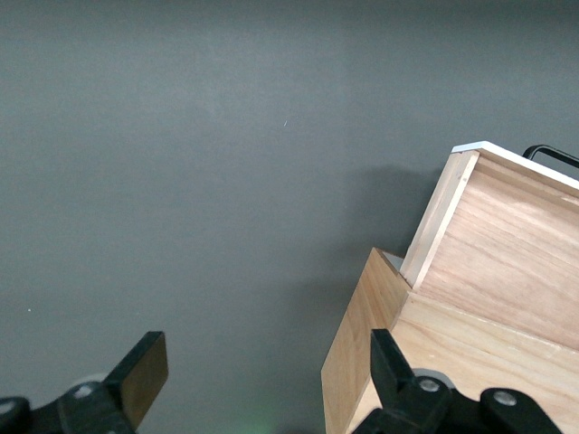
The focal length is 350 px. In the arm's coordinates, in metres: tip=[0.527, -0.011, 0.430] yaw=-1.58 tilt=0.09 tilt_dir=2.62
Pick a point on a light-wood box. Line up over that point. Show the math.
Light-wood box: pixel (362, 363)
Spot straight below the gripper: (297, 215)
Offset right in the picture ≈ 0.088 m
Offset up in the picture ≈ -0.175 m
Picture right, in the arm's axes = (cos(yaw), sin(yaw)) = (cos(-1.58), sin(-1.58)) = (-0.009, -1.000)
Picture up, in the arm's axes = (-sin(yaw), cos(yaw)) = (1.000, -0.009)
Move = offset right × picture right + offset up × picture up = 0.088 × (-0.009, -1.000) + (-0.175) × (1.000, -0.009) = (-0.176, -0.086) m
Goal = tip + move = (0.527, -0.011) + (-0.176, -0.086) = (0.351, -0.097) m
Distance to move = √((-0.176)² + (-0.086)²) = 0.196 m
Lined up before the move (within 0.02 m)? 0.196 ≥ 0.02, so no
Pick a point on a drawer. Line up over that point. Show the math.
Drawer: pixel (506, 235)
Spot straight below the gripper: (297, 215)
Offset right in the picture ≈ 0.291 m
Offset up in the picture ≈ -0.016 m
Picture right, in the arm's axes = (cos(yaw), sin(yaw)) = (cos(-1.58), sin(-1.58)) = (-0.009, -1.000)
Picture up, in the arm's axes = (-sin(yaw), cos(yaw)) = (1.000, -0.009)
Move = offset right × picture right + offset up × picture up = 0.291 × (-0.009, -1.000) + (-0.016) × (1.000, -0.009) = (-0.019, -0.291) m
Goal = tip + move = (0.527, -0.011) + (-0.019, -0.291) = (0.508, -0.302) m
Distance to move = √((-0.019)² + (-0.291)²) = 0.292 m
Lined up before the move (within 0.02 m)? 0.292 ≥ 0.02, so no
